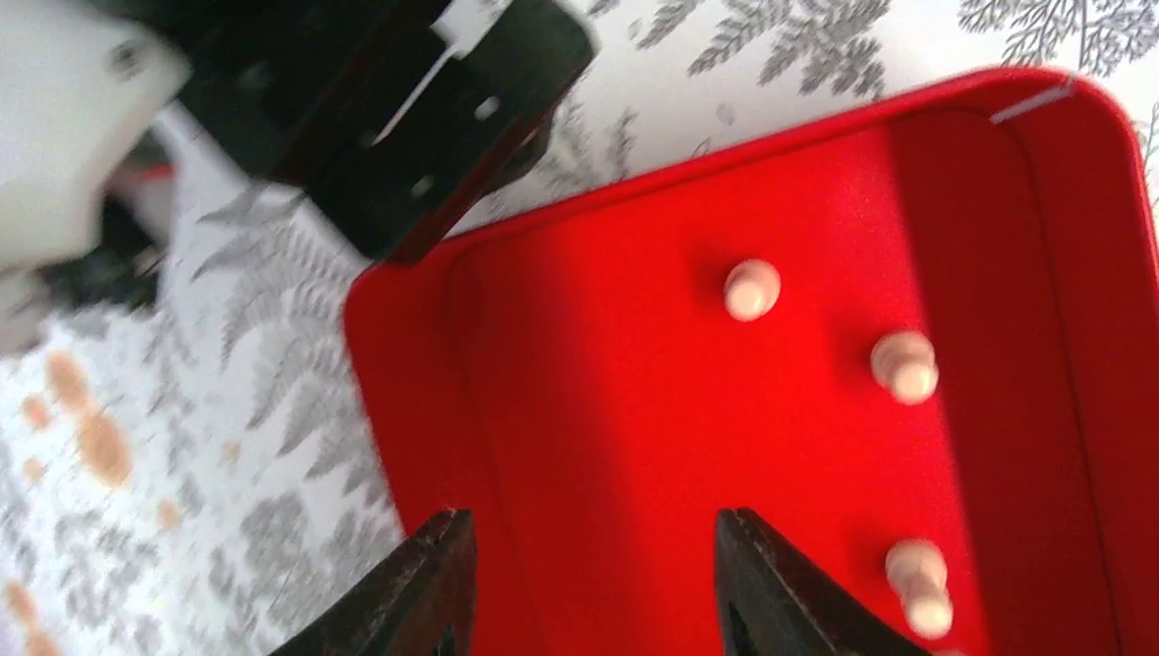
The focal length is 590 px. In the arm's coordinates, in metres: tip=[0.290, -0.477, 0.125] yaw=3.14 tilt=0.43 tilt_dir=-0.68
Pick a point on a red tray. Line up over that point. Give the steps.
Red tray: at (589, 410)
Spot straight below the gripper: (704, 378)
Offset right in the image: about -0.040 m
Offset up in the image: about -0.015 m
Image right, in the arm's axes = (cos(yaw), sin(yaw)) = (cos(3.14), sin(3.14)) = (-1.000, 0.002)
Image up, in the arm's axes = (-sin(yaw), cos(yaw)) = (-0.002, -1.000)
Move = offset right * image right + offset up * image up = -0.040 * (-1.000, 0.002) + (-0.015) * (-0.002, -1.000) = (0.040, 0.015) m
Goal = tip + move = (0.290, -0.477) + (0.040, 0.015) = (0.330, -0.462) m
Distance to move = sqrt(0.040^2 + 0.015^2) = 0.043 m
Lined up before moving (within 0.02 m)? 0.043 >= 0.02, so no
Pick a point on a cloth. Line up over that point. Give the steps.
Cloth: at (198, 518)
Spot straight below the gripper: (704, 378)
Offset right in the image: about -0.253 m
Offset up in the image: about -0.092 m
Image right, in the arm's axes = (cos(yaw), sin(yaw)) = (cos(3.14), sin(3.14)) = (-1.000, 0.002)
Image up, in the arm's axes = (-sin(yaw), cos(yaw)) = (-0.002, -1.000)
Move = offset right * image right + offset up * image up = -0.253 * (-1.000, 0.002) + (-0.092) * (-0.002, -1.000) = (0.253, 0.091) m
Goal = tip + move = (0.290, -0.477) + (0.253, 0.091) = (0.543, -0.386) m
Distance to move = sqrt(0.253^2 + 0.091^2) = 0.269 m
Lined up before moving (within 0.02 m)? 0.269 >= 0.02, so no
